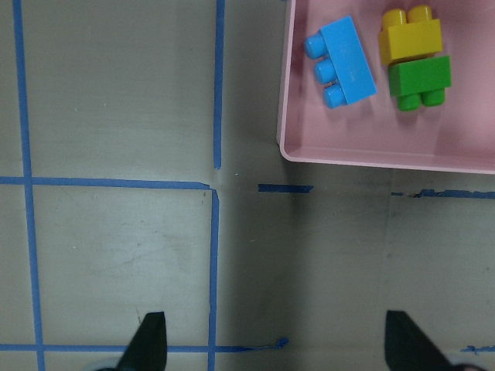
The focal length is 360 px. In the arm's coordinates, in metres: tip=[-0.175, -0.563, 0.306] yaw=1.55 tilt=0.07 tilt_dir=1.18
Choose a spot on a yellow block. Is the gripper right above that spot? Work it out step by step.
Yellow block: at (411, 38)
Going straight down, the gripper lands at: (244, 197)
Gap right in the picture ≈ 0.198 m
Gap up in the picture ≈ 0.190 m
Picture right, in the arm's axes = (cos(yaw), sin(yaw)) = (cos(1.55), sin(1.55)) = (0.021, 1.000)
Picture up, in the arm's axes = (-sin(yaw), cos(yaw)) = (-1.000, 0.021)
Move = gap right × picture right + gap up × picture up = 0.198 × (0.021, 1.000) + 0.190 × (-1.000, 0.021) = (-0.186, 0.202) m
Target = tip + move = (-0.175, -0.563) + (-0.186, 0.202) = (-0.361, -0.361) m
Length of the move = √((-0.186)² + 0.202²) = 0.275 m
Lined up (within 0.02 m)? 0.275 ≥ 0.02, so no
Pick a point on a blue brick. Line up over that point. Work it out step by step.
Blue brick: at (343, 67)
Going straight down, the gripper lands at: (244, 197)
Gap right in the picture ≈ 0.118 m
Gap up in the picture ≈ 0.158 m
Picture right, in the arm's axes = (cos(yaw), sin(yaw)) = (cos(1.55), sin(1.55)) = (0.021, 1.000)
Picture up, in the arm's axes = (-sin(yaw), cos(yaw)) = (-1.000, 0.021)
Move = gap right × picture right + gap up × picture up = 0.118 × (0.021, 1.000) + 0.158 × (-1.000, 0.021) = (-0.156, 0.121) m
Target = tip + move = (-0.175, -0.563) + (-0.156, 0.121) = (-0.331, -0.442) m
Length of the move = √((-0.156)² + 0.121²) = 0.197 m
Lined up before the move (within 0.02 m)? 0.197 ≥ 0.02, so no
